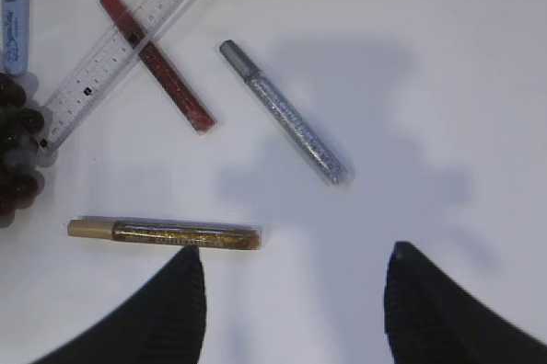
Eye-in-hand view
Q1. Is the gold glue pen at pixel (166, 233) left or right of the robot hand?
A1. Looks like left.

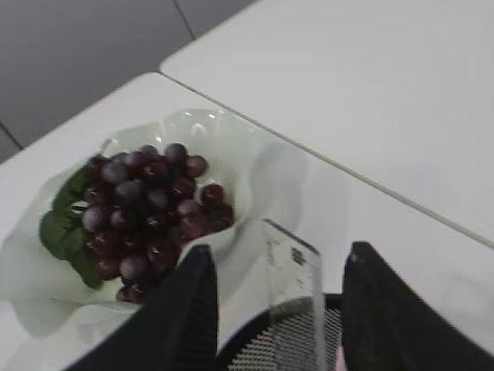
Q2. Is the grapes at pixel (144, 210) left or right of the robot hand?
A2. Looks like left.

